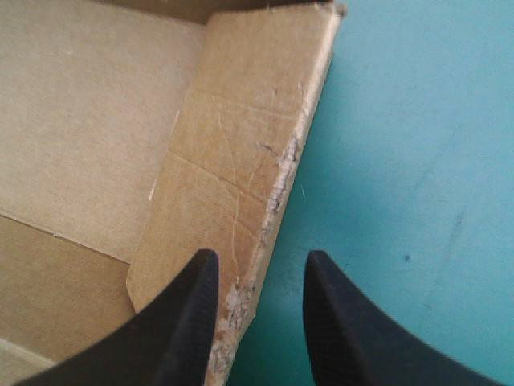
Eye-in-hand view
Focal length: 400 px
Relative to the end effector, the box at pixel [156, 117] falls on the left.
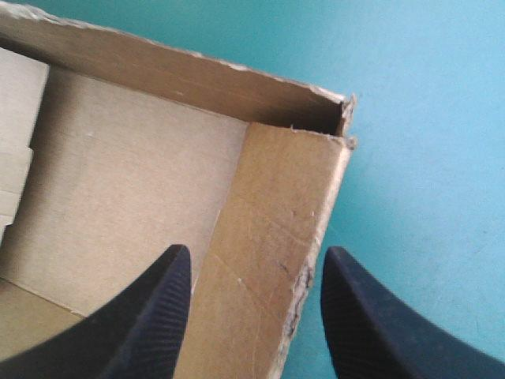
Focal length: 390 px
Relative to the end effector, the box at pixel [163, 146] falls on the left.
